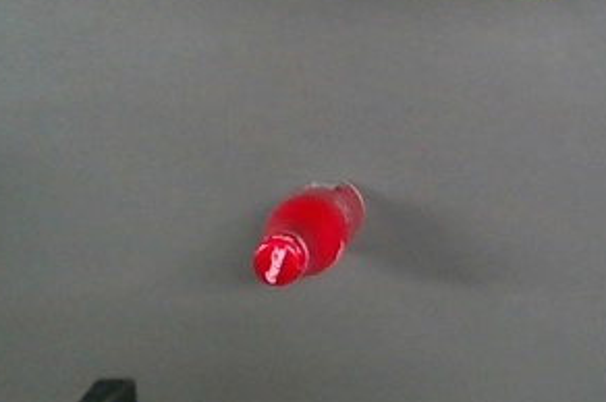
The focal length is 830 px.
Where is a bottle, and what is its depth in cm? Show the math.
Pixel: (306, 235)
Edge pixels: (278, 205), (335, 262)
Apparent span = √((335 − 278)² + (262 − 205)²) = 81 px
Physical span ≈ 5.3 cm
Distance from the camera = focal length × physical span / apparent span = 830 × 5.3 / 81 = 54.3 cm
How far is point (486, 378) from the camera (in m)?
0.647
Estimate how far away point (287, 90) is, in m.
0.636
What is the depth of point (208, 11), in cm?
63.4
